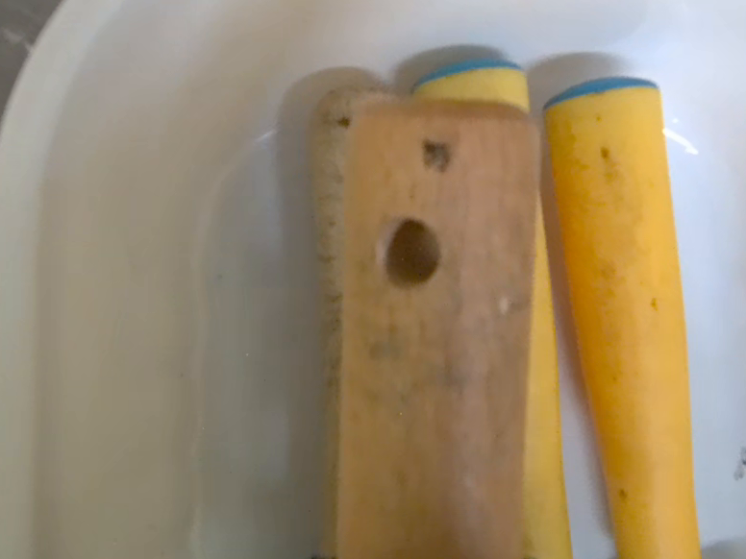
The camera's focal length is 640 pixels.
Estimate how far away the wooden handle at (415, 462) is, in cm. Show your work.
Physical size: about 2.2 cm
Opposite edges: (339, 459), (521, 467)
Size in pixels = sqrt((521 - 339)^2 + (467 - 459)^2) = 182 px
Depth = focal length * physical size / size in pixels = 640 * 2.2 / 182 = 7.7 cm
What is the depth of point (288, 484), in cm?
13.8
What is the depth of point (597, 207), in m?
0.134
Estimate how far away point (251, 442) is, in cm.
13.7
